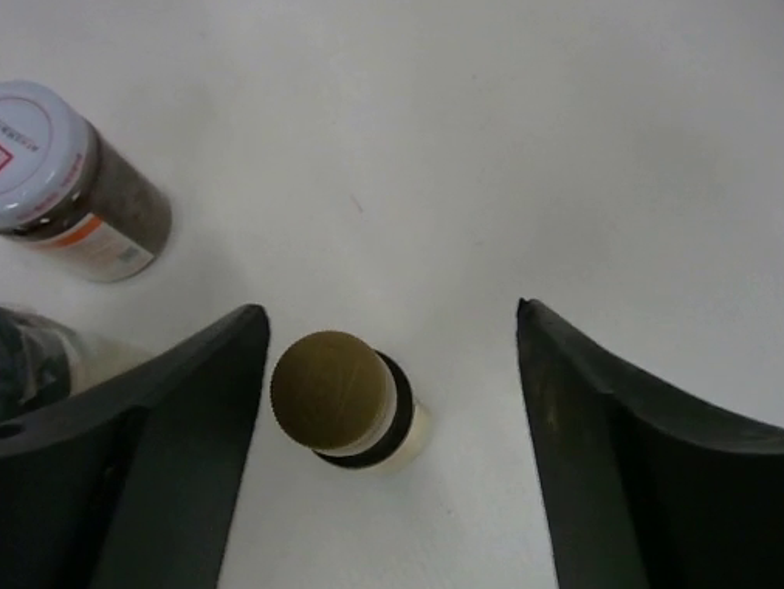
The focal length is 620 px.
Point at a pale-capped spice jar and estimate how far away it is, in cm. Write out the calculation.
Location: (16, 161)
Edges: (21, 242), (83, 119)
Apparent size = sqrt((83 - 21)**2 + (242 - 119)**2) = 138 px
Actual size ~ 5.6 cm
Distance = focal length * actual size / apparent size = 620 * 5.6 / 138 = 25.2 cm
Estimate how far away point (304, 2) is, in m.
0.369
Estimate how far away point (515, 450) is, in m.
0.274
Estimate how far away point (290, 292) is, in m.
0.306
